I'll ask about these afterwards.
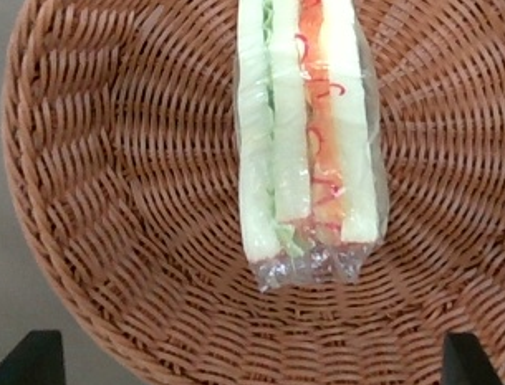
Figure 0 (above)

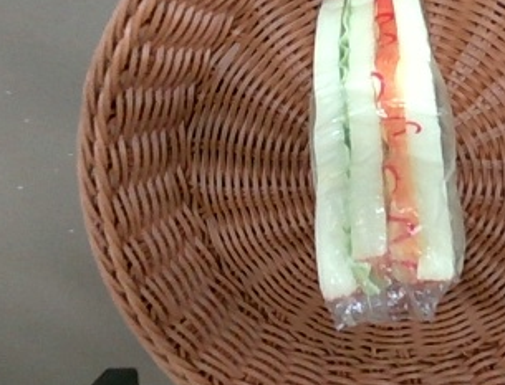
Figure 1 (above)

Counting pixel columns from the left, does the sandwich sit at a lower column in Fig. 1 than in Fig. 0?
no

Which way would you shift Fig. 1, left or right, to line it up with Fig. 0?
left

